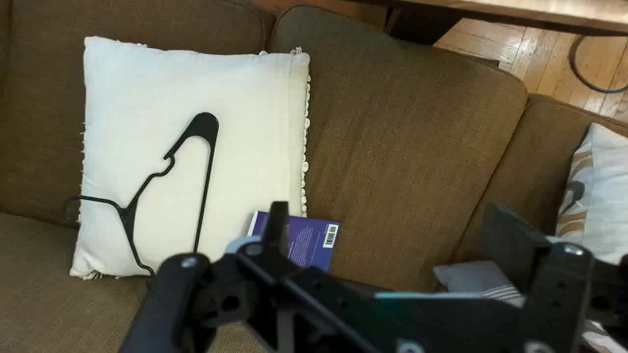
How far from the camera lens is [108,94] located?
2.123 feet

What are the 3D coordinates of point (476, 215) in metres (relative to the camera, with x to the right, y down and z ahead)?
(0.341, 0.080, 0.766)

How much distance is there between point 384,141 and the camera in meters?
0.748

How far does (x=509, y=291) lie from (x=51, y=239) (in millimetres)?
899

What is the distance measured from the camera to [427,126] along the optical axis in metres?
0.738

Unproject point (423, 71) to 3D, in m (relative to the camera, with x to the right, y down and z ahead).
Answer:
(0.214, -0.214, 0.721)

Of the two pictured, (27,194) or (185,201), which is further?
(27,194)

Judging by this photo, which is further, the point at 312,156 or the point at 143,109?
the point at 312,156

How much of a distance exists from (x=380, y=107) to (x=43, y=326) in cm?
69.6

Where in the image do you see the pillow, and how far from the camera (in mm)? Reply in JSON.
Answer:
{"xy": [254, 132], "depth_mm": 648}

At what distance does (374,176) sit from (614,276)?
2.142 ft

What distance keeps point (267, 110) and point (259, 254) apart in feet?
1.873

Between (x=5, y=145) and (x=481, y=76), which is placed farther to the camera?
(x=5, y=145)

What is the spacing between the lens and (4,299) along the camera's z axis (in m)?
0.594

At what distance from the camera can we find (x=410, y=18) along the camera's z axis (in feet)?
1.974

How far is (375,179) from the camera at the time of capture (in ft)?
2.504

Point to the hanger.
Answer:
(205,126)

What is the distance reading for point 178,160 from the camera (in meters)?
0.622

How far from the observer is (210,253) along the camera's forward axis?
0.659 m
